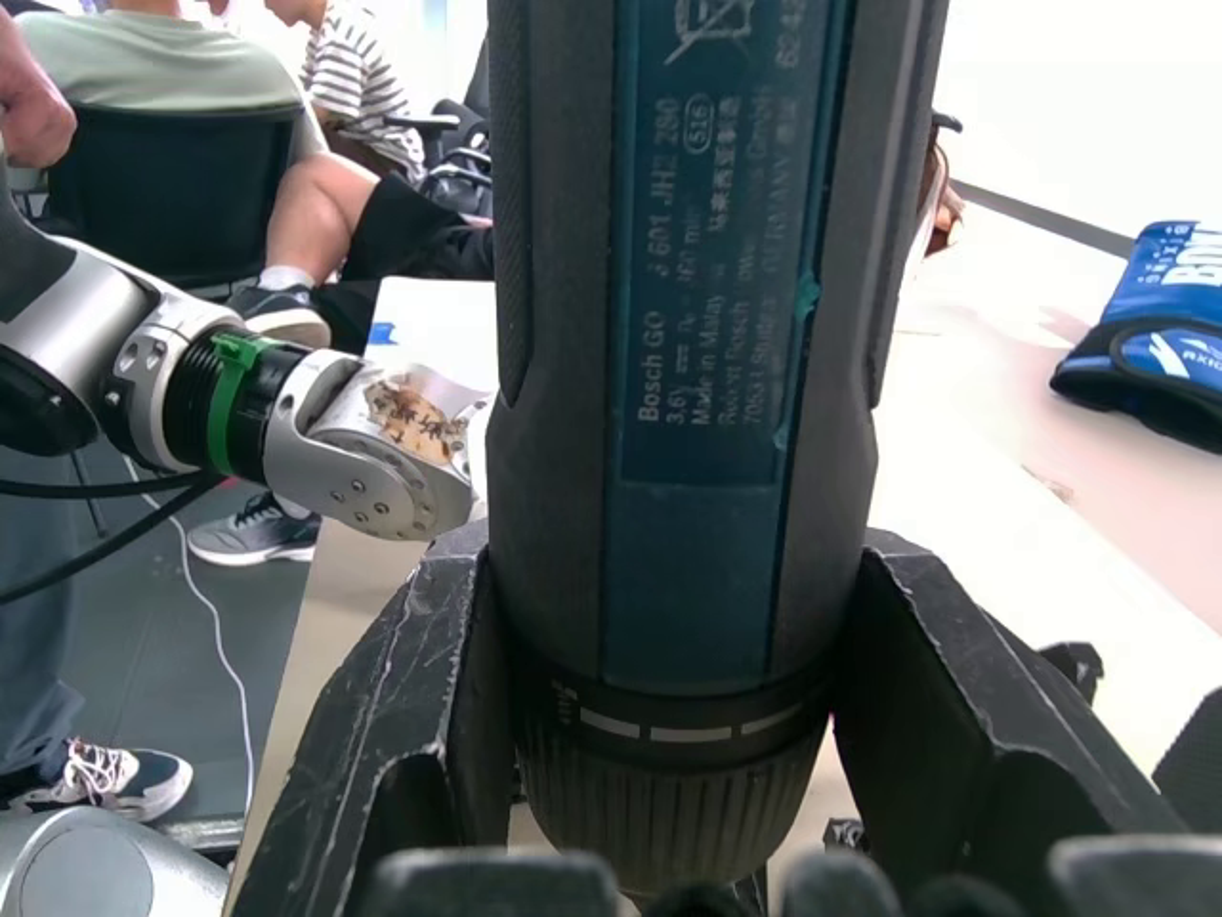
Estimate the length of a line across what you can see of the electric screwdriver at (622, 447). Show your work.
Actual size ~ 3.5 cm
Endpoints: (487, 447), (873, 449)
Size in pixels = sqrt((873 - 487)**2 + (449 - 447)**2) = 386 px
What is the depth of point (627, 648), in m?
0.069
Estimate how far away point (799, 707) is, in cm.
7.6
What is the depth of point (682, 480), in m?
0.062
